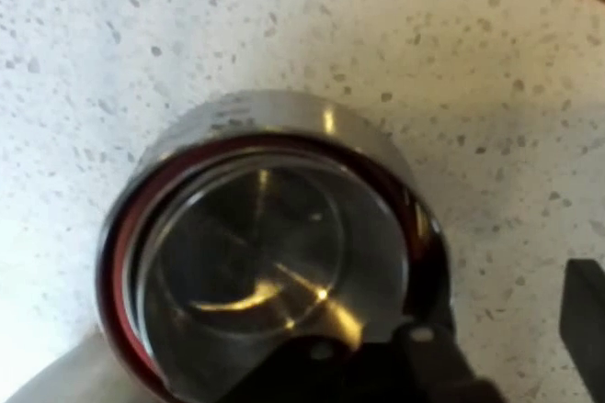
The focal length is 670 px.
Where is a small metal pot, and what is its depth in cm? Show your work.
Pixel: (273, 238)
Edge pixels: (97, 297), (412, 182)
Apparent span = √((412 − 97)² + (297 − 182)²) = 335 px
Real span ≈ 7.3 cm
Depth = focal length × real span ÷ apparent span = 670 × 7.3 ÷ 335 = 14.6 cm
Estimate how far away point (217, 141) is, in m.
0.140
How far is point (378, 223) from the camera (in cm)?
15.1
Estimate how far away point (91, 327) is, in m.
0.234
